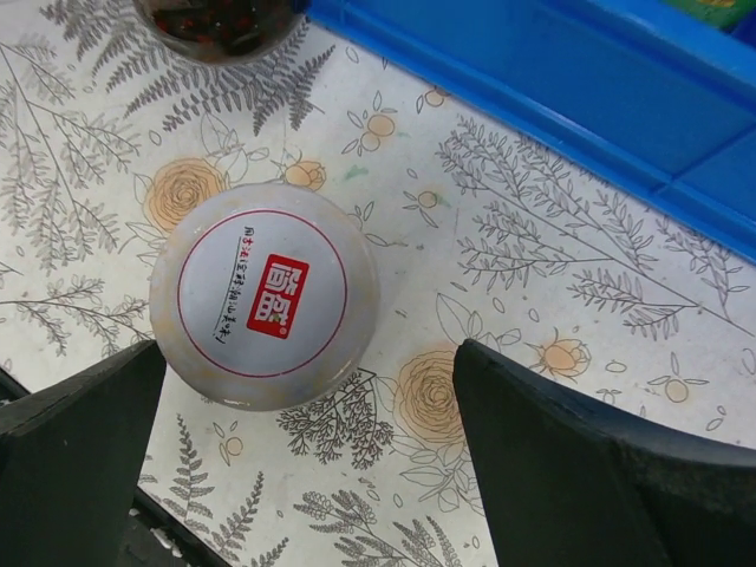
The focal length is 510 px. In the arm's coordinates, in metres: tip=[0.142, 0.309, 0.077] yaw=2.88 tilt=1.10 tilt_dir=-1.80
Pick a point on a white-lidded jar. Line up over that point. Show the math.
White-lidded jar: pixel (264, 280)
Going straight down, the gripper lands at: (305, 352)
Offset right in the picture ≈ -0.009 m
Offset up in the picture ≈ 0.016 m
Picture right, in the arm's axes = (cos(yaw), sin(yaw)) = (cos(2.88), sin(2.88)) = (-0.966, 0.259)
Picture up, in the arm's axes = (-sin(yaw), cos(yaw)) = (-0.259, -0.966)
Move = offset right × picture right + offset up × picture up = -0.009 × (-0.966, 0.259) + 0.016 × (-0.259, -0.966) = (0.005, -0.018) m
New position = tip + move = (0.142, 0.309) + (0.005, -0.018) = (0.147, 0.291) m
Distance to move = √(0.005² + (-0.018)²) = 0.019 m
Lined up before the move (within 0.02 m)? 0.019 < 0.02, so yes
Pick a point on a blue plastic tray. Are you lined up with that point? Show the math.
Blue plastic tray: pixel (663, 99)
Going straight down, the gripper lands at: (305, 352)
Offset right in the picture ≈ 0.126 m
Offset up in the picture ≈ 0.091 m
Picture right, in the arm's axes = (cos(yaw), sin(yaw)) = (cos(2.88), sin(2.88)) = (-0.966, 0.259)
Picture up, in the arm's axes = (-sin(yaw), cos(yaw)) = (-0.259, -0.966)
Move = offset right × picture right + offset up × picture up = 0.126 × (-0.966, 0.259) + 0.091 × (-0.259, -0.966) = (-0.145, -0.055) m
New position = tip + move = (0.142, 0.309) + (-0.145, -0.055) = (-0.003, 0.254) m
Distance to move = √((-0.145)² + (-0.055)²) = 0.155 m
Lined up (within 0.02 m)? 0.155 ≥ 0.02, so no
